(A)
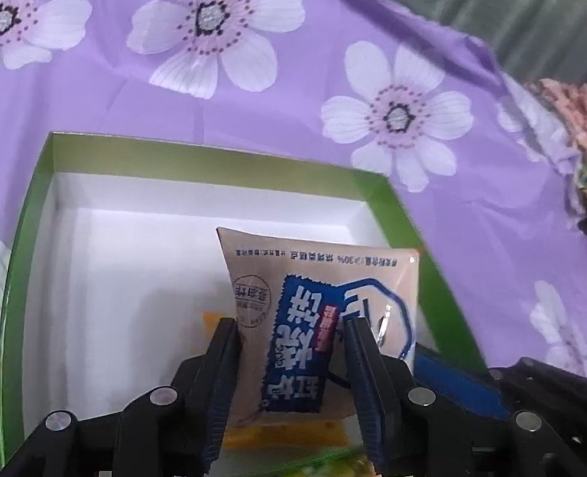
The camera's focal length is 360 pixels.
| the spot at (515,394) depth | 0.118 metres |
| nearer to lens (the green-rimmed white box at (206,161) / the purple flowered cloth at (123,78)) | the green-rimmed white box |
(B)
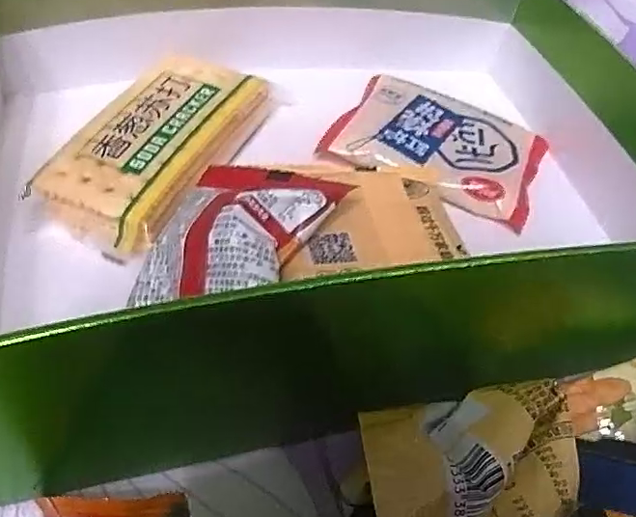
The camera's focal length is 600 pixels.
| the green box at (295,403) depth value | 0.145 metres |
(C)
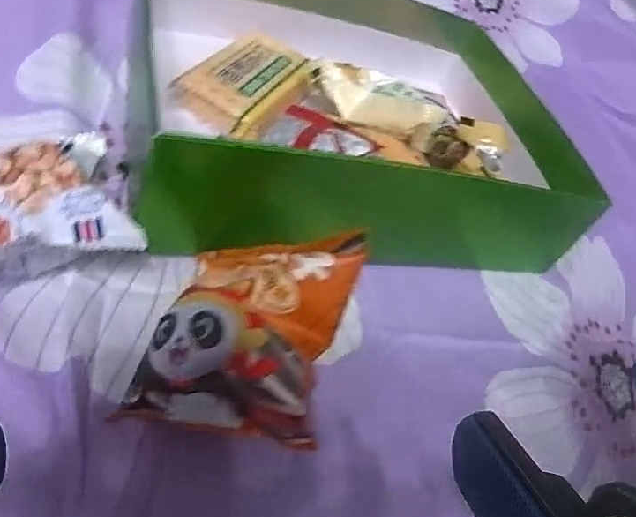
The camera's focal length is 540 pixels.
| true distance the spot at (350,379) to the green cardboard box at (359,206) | 0.076 metres |
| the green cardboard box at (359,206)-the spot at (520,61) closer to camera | the green cardboard box at (359,206) |
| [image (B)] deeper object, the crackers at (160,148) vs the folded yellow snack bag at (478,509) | the crackers |
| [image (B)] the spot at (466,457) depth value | 0.113 metres |
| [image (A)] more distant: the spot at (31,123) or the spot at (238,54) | the spot at (238,54) |
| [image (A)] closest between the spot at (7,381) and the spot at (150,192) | the spot at (7,381) |
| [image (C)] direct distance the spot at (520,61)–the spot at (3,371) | 0.605 metres |
